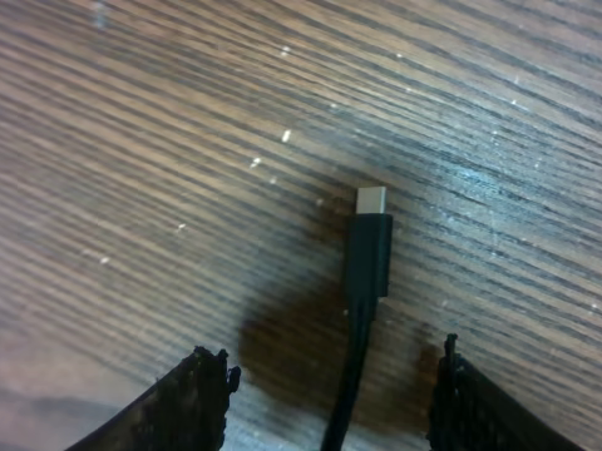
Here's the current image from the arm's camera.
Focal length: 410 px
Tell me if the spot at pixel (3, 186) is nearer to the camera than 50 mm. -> no
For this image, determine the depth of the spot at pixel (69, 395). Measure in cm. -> 12.3 cm
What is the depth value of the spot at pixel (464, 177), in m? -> 0.101 m
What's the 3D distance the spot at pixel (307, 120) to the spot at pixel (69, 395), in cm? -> 10.4 cm
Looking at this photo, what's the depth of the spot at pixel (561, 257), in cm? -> 9.7 cm
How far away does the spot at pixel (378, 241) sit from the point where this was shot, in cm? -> 10.2 cm
